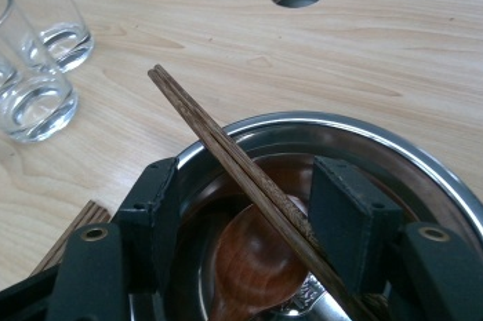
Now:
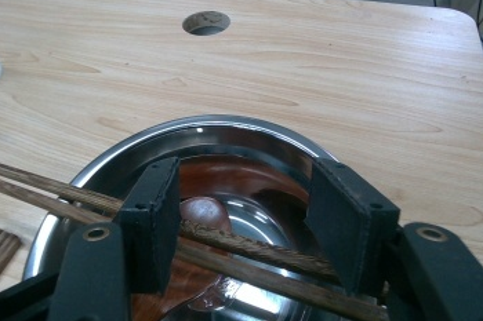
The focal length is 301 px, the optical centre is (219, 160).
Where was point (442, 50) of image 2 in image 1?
out of view
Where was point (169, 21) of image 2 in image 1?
out of view
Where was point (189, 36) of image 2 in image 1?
[278, 8]
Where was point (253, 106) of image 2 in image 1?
[346, 94]
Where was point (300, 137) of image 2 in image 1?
[412, 147]
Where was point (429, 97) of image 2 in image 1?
out of view
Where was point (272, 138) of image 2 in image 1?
[377, 144]
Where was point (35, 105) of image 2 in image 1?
[122, 80]
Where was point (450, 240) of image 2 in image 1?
on the gripper
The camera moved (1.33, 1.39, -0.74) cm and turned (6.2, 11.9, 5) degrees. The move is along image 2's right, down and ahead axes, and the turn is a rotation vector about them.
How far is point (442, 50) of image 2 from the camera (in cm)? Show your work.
In image 1: out of view, so can't triangulate
Depth ≈ 25.6 cm
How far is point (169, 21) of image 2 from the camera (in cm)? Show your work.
In image 1: out of view, so can't triangulate
Depth ≈ 31.5 cm
